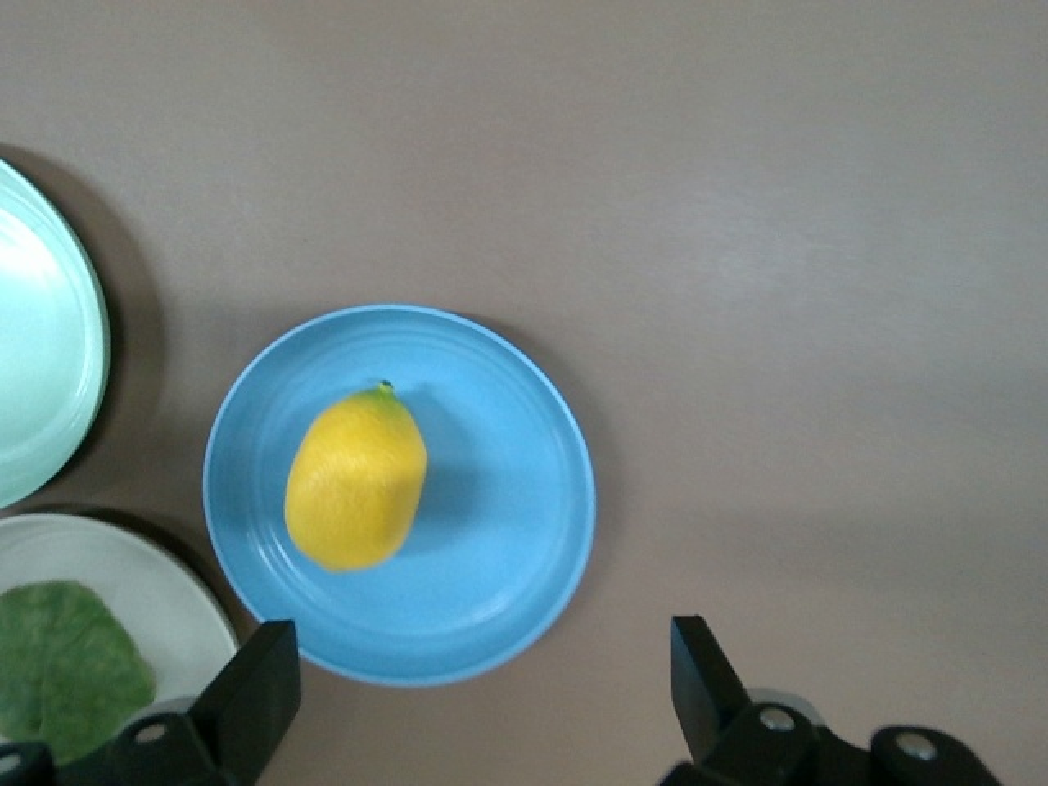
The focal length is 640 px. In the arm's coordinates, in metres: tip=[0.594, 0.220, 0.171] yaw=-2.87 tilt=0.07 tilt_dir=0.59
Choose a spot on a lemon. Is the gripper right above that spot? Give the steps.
Lemon: pixel (357, 467)
Going straight down, the gripper lands at: (525, 467)
Gap right in the picture ≈ -0.071 m
Gap up in the picture ≈ 0.014 m
Picture right, in the arm's axes = (cos(yaw), sin(yaw)) = (cos(-2.87), sin(-2.87)) = (-0.963, -0.268)
Picture up, in the arm's axes = (-sin(yaw), cos(yaw)) = (0.268, -0.963)
Move = gap right × picture right + gap up × picture up = -0.071 × (-0.963, -0.268) + 0.014 × (0.268, -0.963) = (0.072, 0.006) m
Target = tip + move = (0.594, 0.220) + (0.072, 0.006) = (0.666, 0.226) m
Distance to move = √(0.072² + 0.006²) = 0.072 m
Lined up (within 0.02 m)? 0.072 ≥ 0.02, so no
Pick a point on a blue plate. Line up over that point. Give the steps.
Blue plate: pixel (488, 565)
Going straight down, the gripper lands at: (525, 467)
Gap right in the picture ≈ -0.021 m
Gap up in the picture ≈ -0.052 m
Picture right, in the arm's axes = (cos(yaw), sin(yaw)) = (cos(-2.87), sin(-2.87)) = (-0.963, -0.268)
Picture up, in the arm's axes = (-sin(yaw), cos(yaw)) = (0.268, -0.963)
Move = gap right × picture right + gap up × picture up = -0.021 × (-0.963, -0.268) + (-0.052) × (0.268, -0.963) = (0.006, 0.056) m
Target = tip + move = (0.594, 0.220) + (0.006, 0.056) = (0.600, 0.276) m
Distance to move = √(0.006² + 0.056²) = 0.056 m
Lined up before moving (within 0.02 m)? 0.056 ≥ 0.02, so no
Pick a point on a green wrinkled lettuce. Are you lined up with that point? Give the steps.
Green wrinkled lettuce: pixel (74, 672)
Going straight down, the gripper lands at: (525, 467)
Gap right in the picture ≈ -0.251 m
Gap up in the picture ≈ -0.114 m
Picture right, in the arm's axes = (cos(yaw), sin(yaw)) = (cos(-2.87), sin(-2.87)) = (-0.963, -0.268)
Picture up, in the arm's axes = (-sin(yaw), cos(yaw)) = (0.268, -0.963)
Move = gap right × picture right + gap up × picture up = -0.251 × (-0.963, -0.268) + (-0.114) × (0.268, -0.963) = (0.211, 0.177) m
Target = tip + move = (0.594, 0.220) + (0.211, 0.177) = (0.805, 0.397) m
Distance to move = √(0.211² + 0.177²) = 0.275 m
Lined up (within 0.02 m)? 0.275 ≥ 0.02, so no
